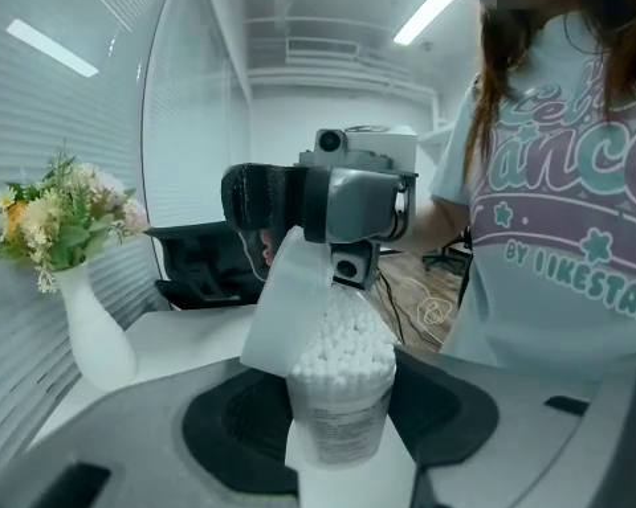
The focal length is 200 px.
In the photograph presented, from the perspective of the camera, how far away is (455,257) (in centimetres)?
259.1

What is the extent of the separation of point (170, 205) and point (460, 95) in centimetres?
358.6

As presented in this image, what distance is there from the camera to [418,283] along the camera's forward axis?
2189 millimetres

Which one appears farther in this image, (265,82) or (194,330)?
(265,82)

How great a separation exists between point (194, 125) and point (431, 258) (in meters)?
3.097

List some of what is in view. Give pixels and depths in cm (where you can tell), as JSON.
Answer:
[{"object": "clear cotton swab container", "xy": [345, 390]}, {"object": "black chair", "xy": [202, 266], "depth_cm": 36.3}]

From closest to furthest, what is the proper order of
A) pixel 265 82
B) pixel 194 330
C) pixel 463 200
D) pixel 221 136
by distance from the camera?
pixel 463 200
pixel 194 330
pixel 221 136
pixel 265 82

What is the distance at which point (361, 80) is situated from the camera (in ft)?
7.048

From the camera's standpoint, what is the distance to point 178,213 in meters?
0.706

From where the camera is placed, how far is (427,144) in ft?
9.348

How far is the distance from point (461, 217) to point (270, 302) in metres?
0.343

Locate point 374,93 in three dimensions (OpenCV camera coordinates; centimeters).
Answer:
(83.6, -252.0, 252.6)

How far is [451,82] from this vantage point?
6.645 ft

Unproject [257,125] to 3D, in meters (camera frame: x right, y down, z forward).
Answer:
(-0.842, -1.747, 2.396)

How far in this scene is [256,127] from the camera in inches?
94.48

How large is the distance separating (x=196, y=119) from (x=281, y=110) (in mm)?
2030

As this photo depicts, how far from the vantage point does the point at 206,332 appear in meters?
0.384
